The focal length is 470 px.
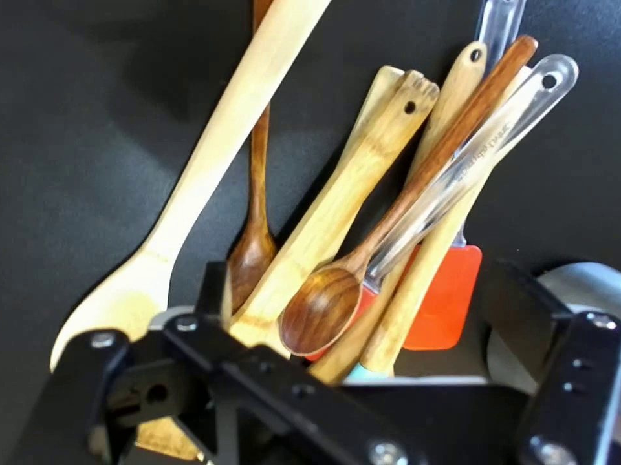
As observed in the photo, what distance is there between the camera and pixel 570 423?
7.8 centimetres

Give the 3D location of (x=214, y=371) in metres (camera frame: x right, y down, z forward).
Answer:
(-0.019, 0.028, 0.094)

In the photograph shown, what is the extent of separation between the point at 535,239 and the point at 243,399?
321mm

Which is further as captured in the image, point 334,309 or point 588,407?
point 334,309

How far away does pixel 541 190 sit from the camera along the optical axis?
1.127 feet

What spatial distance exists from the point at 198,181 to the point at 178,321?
0.17 meters

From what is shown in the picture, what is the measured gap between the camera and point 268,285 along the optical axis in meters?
0.29

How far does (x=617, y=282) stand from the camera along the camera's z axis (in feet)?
1.16

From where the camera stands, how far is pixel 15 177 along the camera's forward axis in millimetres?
254

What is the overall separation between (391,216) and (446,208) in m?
0.03

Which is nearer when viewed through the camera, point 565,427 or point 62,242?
point 565,427

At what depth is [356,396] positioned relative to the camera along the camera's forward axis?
90mm

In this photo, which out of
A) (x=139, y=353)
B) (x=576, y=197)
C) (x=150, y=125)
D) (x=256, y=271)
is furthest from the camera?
(x=576, y=197)

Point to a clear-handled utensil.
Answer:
(458, 174)

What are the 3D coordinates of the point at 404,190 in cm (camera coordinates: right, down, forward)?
(5.6, -2.5, 29.1)

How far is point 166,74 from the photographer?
256 millimetres

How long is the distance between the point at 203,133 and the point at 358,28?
106 millimetres

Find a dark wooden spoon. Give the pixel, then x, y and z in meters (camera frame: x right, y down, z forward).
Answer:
(323,309), at (0.008, 0.050, 0.306)

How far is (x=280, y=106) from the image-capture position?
0.28 m
